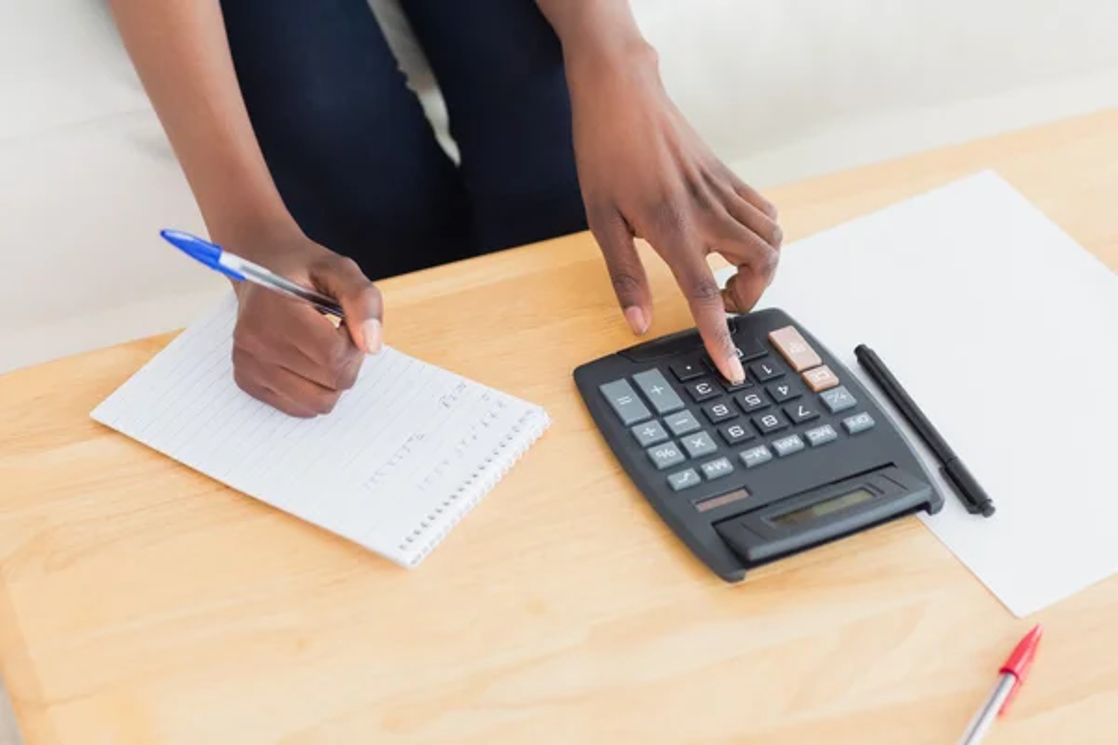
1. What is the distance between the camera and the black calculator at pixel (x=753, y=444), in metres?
0.904
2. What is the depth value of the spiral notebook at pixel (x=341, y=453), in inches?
35.9
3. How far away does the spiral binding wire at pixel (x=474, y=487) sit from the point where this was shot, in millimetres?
894
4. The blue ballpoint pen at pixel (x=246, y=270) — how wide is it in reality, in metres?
0.009
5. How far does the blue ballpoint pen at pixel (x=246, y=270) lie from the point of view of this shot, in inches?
33.9
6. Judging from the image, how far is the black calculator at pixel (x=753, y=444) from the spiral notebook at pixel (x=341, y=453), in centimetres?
19.1
